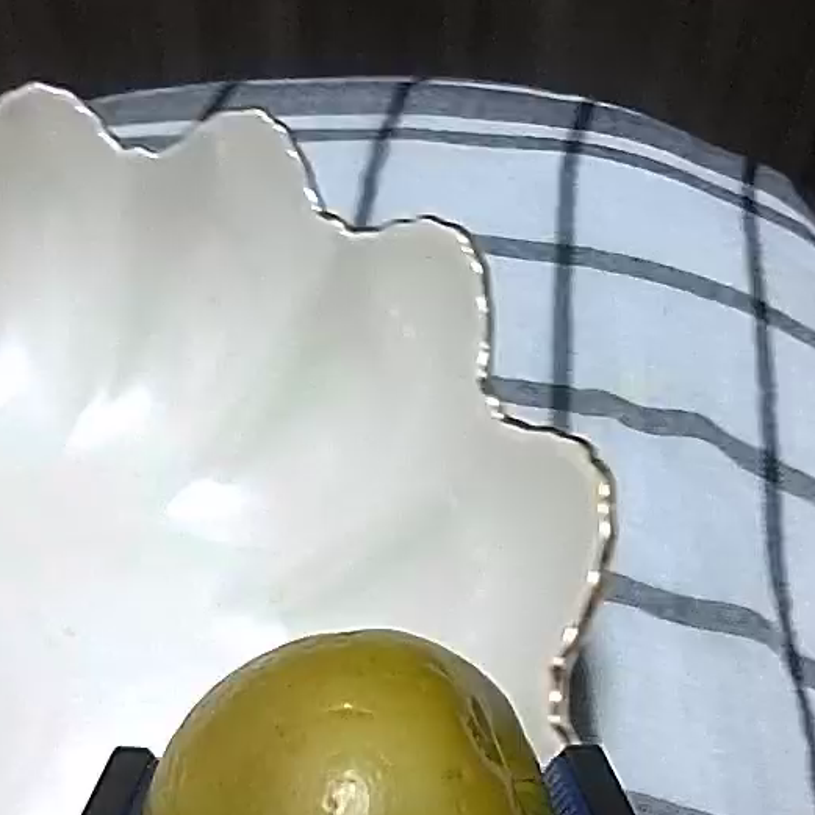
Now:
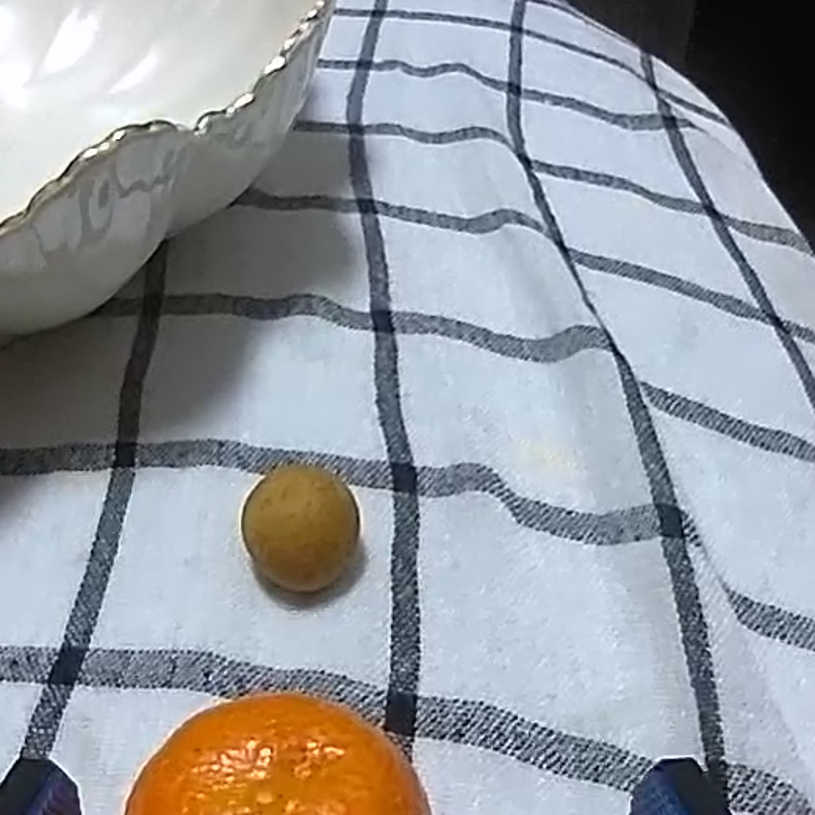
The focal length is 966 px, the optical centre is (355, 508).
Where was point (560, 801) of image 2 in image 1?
out of view
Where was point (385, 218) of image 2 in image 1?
out of view
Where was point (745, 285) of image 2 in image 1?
out of view
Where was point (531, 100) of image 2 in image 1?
[796, 486]
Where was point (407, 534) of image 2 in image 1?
out of view
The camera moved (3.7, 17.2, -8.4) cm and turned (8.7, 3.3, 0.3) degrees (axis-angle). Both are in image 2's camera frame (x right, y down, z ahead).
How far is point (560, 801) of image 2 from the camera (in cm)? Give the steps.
In image 1: out of view, so can't triangulate
Depth by eye ≈ 14.8 cm
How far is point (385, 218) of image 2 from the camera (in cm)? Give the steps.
In image 1: out of view, so can't triangulate
Depth by eye ≈ 26.0 cm
